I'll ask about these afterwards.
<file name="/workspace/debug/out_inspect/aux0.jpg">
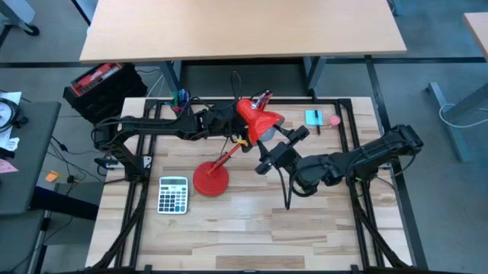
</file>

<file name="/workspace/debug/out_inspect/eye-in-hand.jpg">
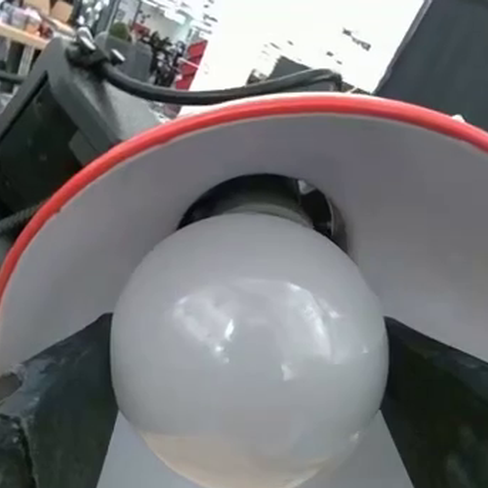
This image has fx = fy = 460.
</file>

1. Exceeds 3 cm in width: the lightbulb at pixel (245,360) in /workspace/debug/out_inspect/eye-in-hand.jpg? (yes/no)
Yes
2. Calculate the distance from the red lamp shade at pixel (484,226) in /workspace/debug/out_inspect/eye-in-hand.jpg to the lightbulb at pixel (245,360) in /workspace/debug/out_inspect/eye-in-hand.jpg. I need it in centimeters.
Best guess: 6.5 cm.
